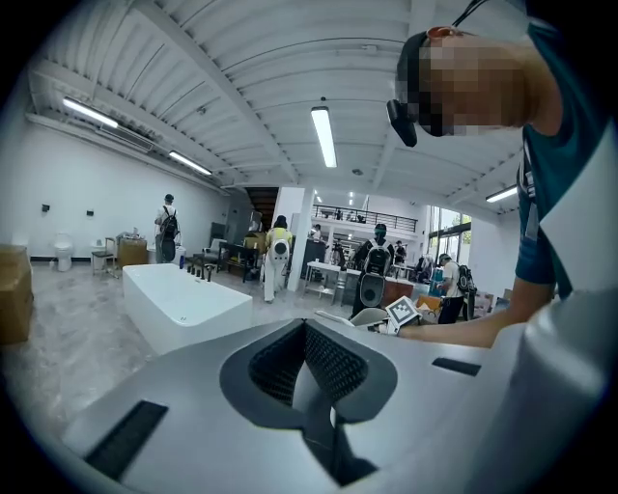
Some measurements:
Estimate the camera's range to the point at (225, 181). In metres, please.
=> 4.377
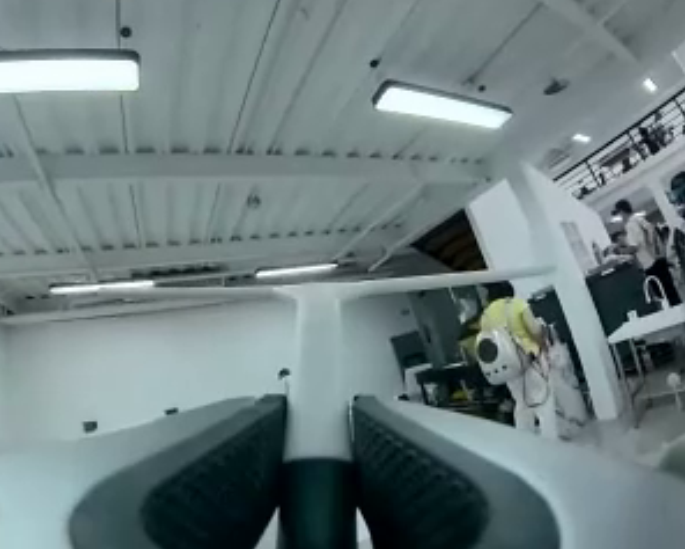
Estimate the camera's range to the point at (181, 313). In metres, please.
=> 5.245
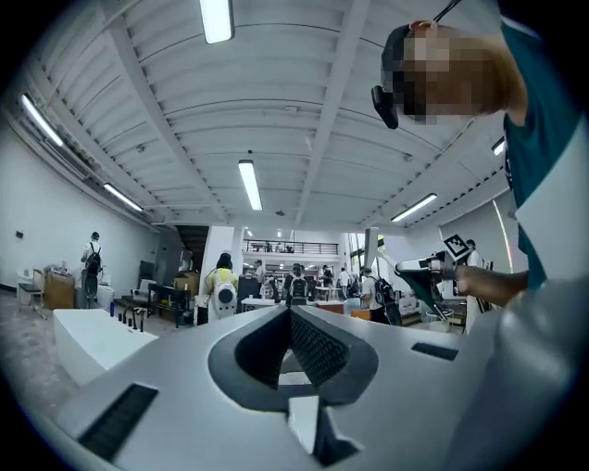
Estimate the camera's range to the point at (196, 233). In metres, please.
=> 4.378
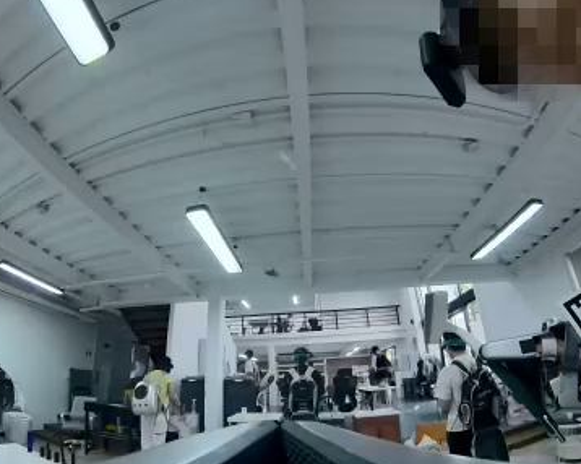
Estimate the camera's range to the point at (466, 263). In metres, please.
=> 3.982
